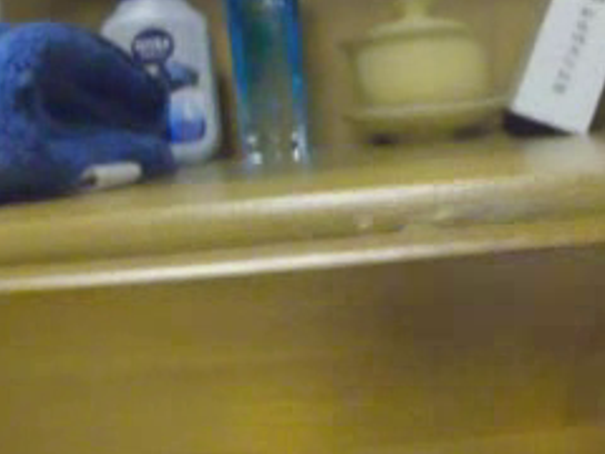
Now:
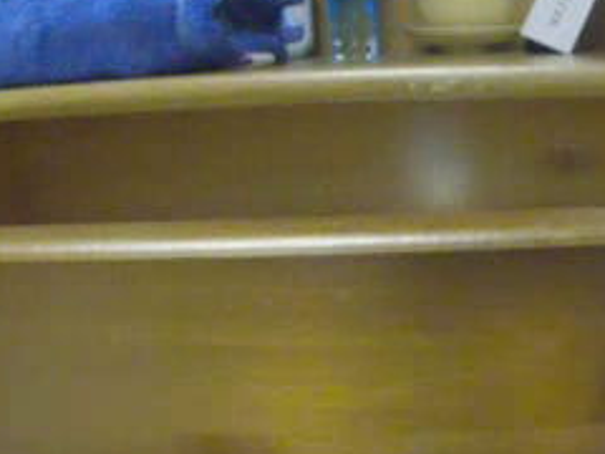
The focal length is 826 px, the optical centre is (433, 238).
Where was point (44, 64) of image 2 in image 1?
out of view
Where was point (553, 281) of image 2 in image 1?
moved
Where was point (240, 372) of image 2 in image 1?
moved
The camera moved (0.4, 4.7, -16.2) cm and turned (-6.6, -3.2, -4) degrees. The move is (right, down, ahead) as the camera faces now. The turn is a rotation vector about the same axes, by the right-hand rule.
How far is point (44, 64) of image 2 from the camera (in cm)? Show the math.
In image 1: out of view, so can't triangulate
Depth ≈ 36.4 cm
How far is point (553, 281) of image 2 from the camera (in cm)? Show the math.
In image 1: it moved, so can't triangulate
Depth ≈ 13.9 cm
